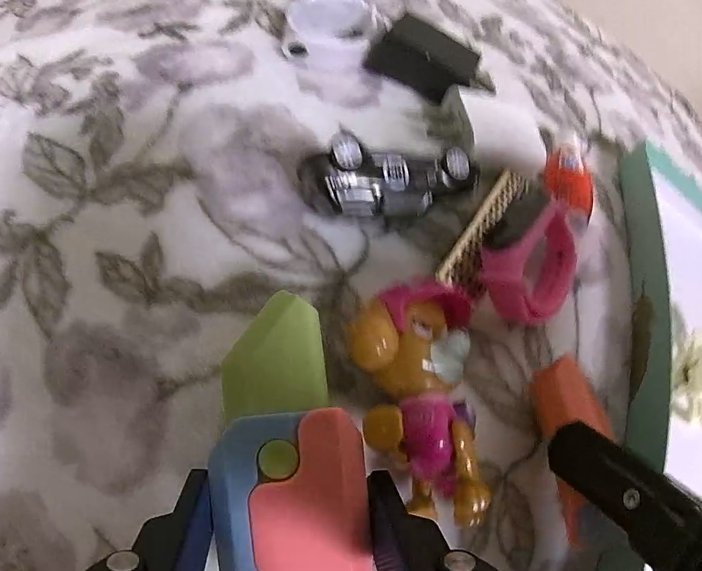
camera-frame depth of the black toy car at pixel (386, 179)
About 15.4 centimetres from the camera.
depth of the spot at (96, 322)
About 13.7 centimetres from the camera.
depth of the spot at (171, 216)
About 16.0 centimetres from the camera.
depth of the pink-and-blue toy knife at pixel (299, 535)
About 8.9 centimetres from the camera.
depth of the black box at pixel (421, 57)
About 19.8 centimetres from the camera.
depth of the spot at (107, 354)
About 13.4 centimetres from the camera.
